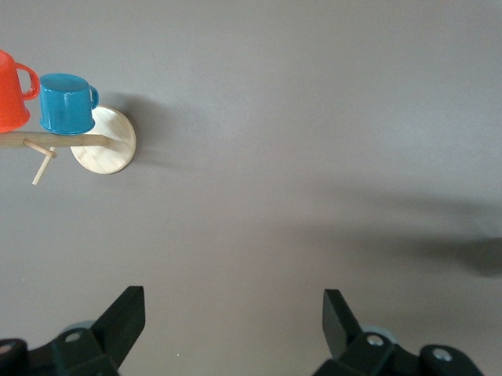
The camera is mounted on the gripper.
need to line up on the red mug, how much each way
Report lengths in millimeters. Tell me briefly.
255 mm to the left and 133 mm up to line up with the red mug.
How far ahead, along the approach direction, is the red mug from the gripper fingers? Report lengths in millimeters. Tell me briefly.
Around 181 mm to go.
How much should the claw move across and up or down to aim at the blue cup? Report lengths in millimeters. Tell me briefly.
256 mm to the left and 170 mm up.
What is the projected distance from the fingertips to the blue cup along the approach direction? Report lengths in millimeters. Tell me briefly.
About 285 mm, forward only.
